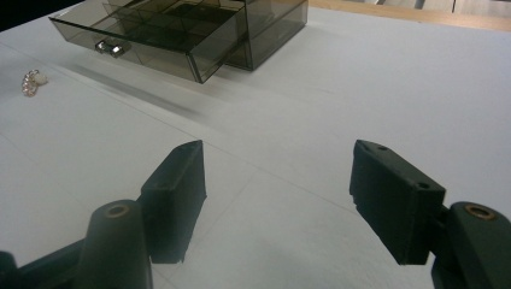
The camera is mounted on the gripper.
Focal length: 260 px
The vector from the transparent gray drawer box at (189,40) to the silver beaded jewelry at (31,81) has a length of twenty centimetres.
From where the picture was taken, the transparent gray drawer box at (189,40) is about twenty-nine centimetres away.
